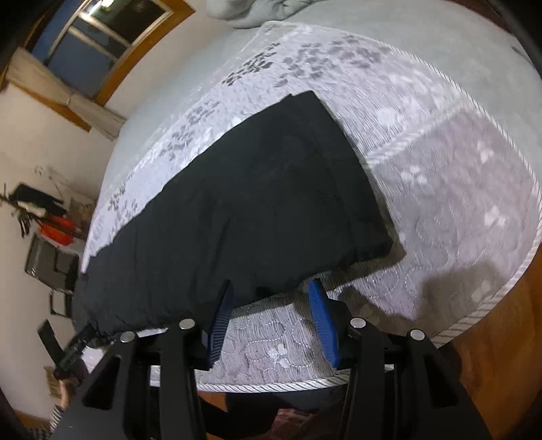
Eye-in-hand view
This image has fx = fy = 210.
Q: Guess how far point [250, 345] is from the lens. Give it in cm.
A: Approximately 17.2cm.
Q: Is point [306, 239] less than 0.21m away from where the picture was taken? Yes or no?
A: Yes.
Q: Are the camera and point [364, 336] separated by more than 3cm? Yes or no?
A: Yes.
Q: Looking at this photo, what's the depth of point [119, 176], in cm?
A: Approximately 71.6cm.
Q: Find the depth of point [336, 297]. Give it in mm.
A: Approximately 148mm.
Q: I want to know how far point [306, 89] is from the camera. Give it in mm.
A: Approximately 232mm.
